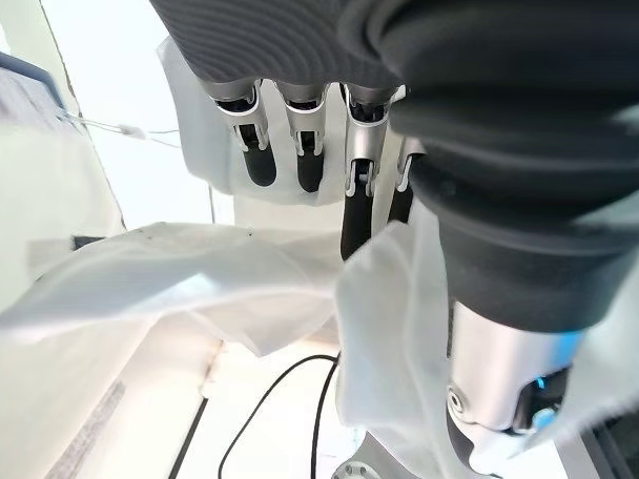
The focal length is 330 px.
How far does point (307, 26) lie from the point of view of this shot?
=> Around 65 mm.
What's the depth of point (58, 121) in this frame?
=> Around 523 mm.
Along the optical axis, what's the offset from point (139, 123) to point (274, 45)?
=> Around -630 mm.
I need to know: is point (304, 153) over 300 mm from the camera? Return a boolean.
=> False
